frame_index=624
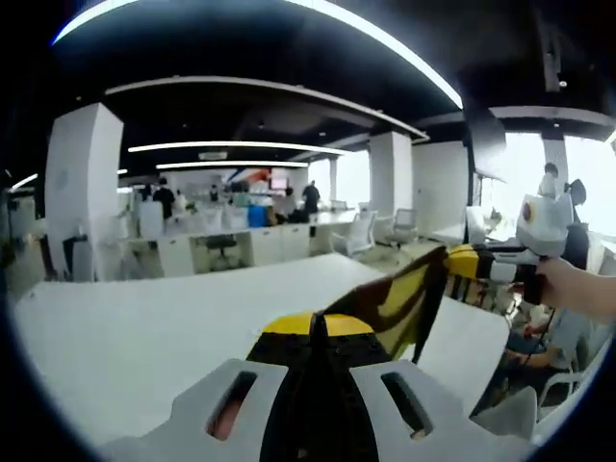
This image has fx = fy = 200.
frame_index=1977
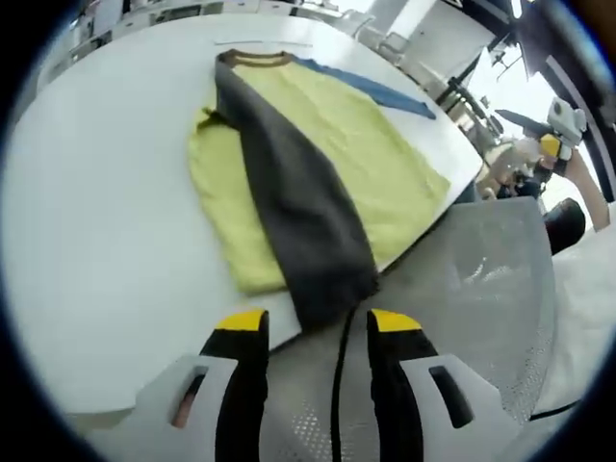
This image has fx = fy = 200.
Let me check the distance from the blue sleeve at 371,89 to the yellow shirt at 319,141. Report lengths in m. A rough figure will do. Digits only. 0.3
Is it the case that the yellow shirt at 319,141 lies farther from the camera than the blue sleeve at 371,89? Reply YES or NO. NO
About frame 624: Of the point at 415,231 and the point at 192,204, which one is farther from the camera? point at 192,204
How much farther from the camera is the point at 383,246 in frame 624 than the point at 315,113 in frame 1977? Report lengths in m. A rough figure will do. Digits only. 4.3
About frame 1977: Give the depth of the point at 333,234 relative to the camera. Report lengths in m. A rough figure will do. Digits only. 0.2
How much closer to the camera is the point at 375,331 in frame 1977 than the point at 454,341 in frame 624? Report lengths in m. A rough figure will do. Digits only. 0.4
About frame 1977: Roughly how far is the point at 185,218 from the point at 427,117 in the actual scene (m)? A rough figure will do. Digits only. 0.6
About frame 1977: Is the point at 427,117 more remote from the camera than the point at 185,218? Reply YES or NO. YES
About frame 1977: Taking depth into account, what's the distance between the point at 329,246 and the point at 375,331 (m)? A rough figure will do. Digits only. 0.1
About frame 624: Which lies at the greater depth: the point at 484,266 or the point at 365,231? point at 365,231
